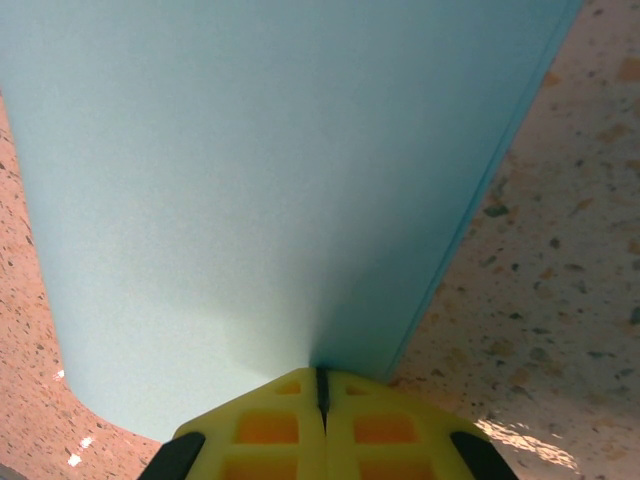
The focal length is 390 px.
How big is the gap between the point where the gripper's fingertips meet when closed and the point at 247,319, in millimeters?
25

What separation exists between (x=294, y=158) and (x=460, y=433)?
0.053 meters

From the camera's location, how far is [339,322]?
82 millimetres

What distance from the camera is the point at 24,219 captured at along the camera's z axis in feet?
0.369

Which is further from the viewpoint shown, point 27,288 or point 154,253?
point 27,288

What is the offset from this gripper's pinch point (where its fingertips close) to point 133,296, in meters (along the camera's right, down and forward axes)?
(-0.053, -0.020, 0.014)

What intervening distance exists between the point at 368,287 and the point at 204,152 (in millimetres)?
41

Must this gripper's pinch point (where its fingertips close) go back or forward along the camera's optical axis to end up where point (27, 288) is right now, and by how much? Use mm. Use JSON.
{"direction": "forward", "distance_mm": 37}

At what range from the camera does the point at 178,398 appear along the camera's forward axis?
0.123 metres

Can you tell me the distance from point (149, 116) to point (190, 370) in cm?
7.1

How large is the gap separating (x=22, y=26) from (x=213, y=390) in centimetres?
9.8

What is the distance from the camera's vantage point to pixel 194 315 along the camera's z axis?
0.329 ft

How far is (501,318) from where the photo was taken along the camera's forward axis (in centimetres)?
6.7

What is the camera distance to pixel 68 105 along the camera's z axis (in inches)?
3.34

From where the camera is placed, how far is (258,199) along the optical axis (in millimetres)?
76

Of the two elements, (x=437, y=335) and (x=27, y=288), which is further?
(x=27, y=288)

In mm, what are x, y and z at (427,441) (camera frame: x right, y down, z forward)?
(16, 31, 60)

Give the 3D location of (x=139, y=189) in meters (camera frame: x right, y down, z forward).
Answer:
(-0.041, -0.012, 0.088)

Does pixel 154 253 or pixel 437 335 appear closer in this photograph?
pixel 437 335

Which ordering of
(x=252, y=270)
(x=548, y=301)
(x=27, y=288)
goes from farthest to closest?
(x=27, y=288)
(x=252, y=270)
(x=548, y=301)

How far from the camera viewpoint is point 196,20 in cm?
6.5

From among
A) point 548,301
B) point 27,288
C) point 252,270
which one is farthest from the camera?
point 27,288

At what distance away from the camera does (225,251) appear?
0.086m

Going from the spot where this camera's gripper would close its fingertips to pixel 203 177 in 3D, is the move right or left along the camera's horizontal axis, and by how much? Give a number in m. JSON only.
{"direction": "left", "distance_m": 0.025}

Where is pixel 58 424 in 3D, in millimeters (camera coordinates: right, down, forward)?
(-119, 82, 175)

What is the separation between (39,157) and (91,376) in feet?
0.271

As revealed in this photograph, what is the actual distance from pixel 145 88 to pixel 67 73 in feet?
0.069
